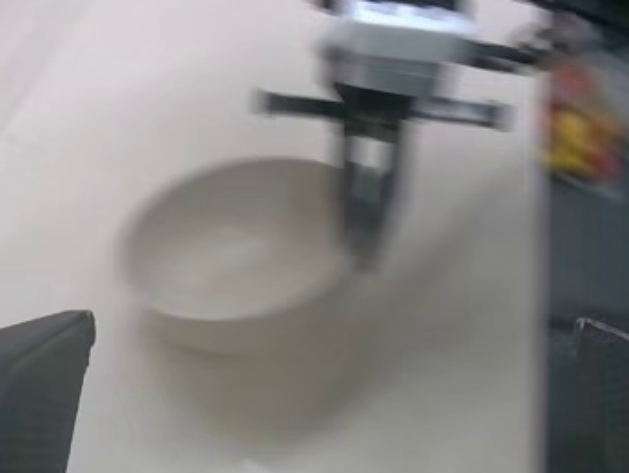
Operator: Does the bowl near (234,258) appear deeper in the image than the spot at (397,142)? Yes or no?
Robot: yes
